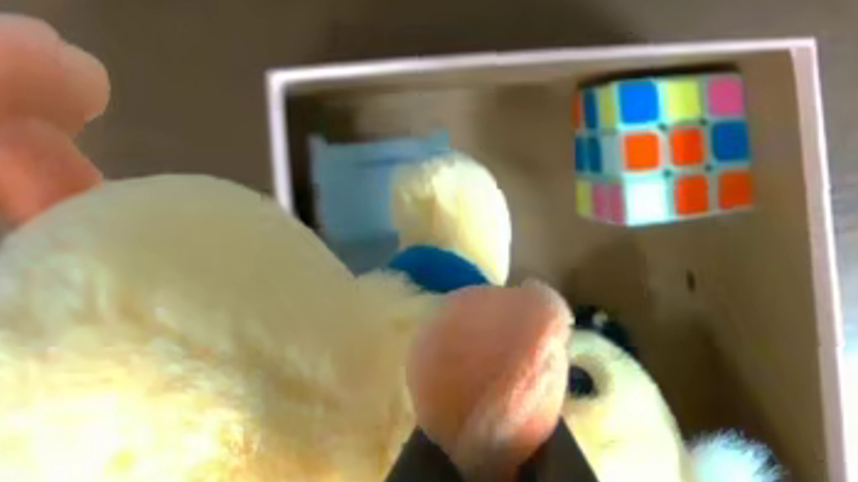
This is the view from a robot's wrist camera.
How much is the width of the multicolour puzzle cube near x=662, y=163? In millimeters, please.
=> 71 mm, roughly.
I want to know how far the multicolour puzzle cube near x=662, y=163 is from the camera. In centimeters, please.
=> 31.3 cm.
